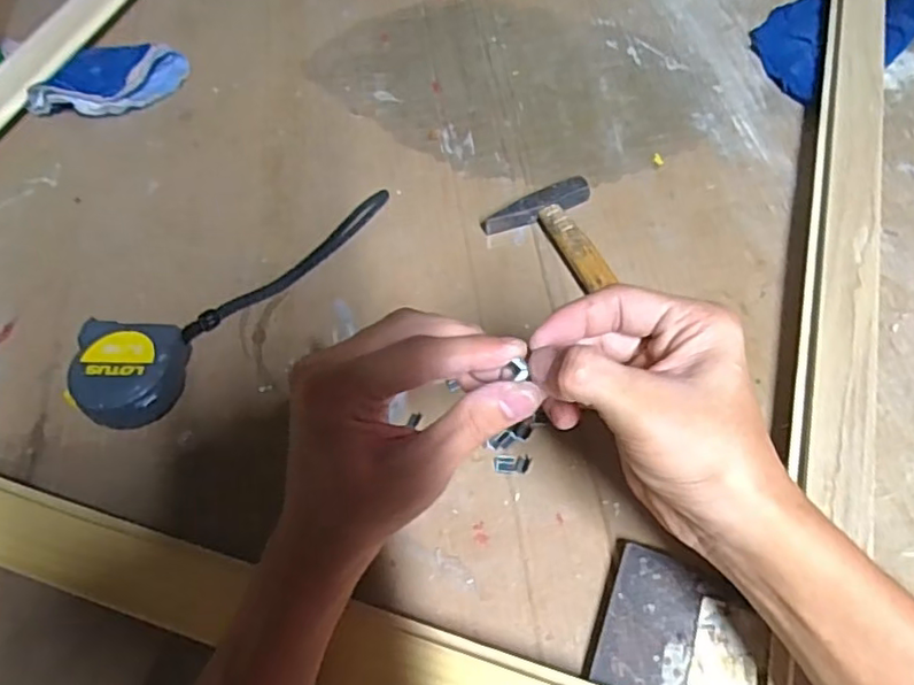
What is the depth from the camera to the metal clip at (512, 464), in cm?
39.1
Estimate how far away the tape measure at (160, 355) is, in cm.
45.2
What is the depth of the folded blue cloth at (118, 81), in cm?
56.4
